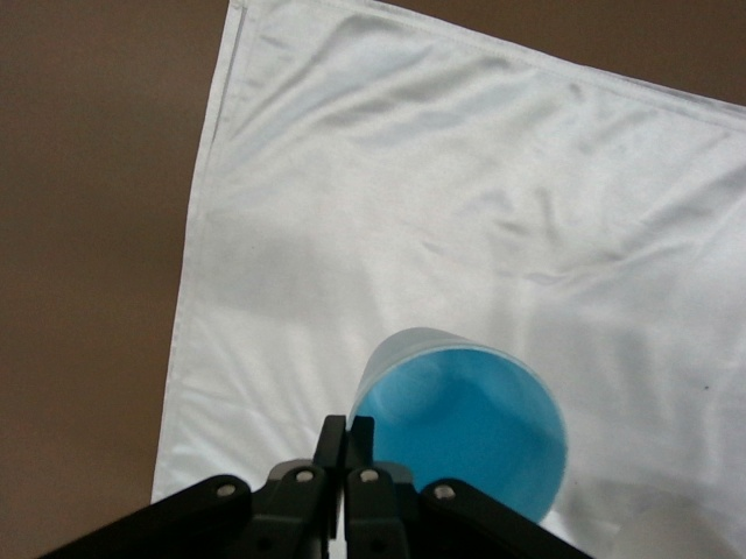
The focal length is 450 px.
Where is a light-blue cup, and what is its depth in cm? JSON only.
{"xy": [459, 410], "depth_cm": 23.3}
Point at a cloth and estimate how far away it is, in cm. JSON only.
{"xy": [408, 169], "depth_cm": 34.5}
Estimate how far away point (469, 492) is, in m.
0.11
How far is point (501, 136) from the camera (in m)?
0.33
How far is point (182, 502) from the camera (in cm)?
10.5
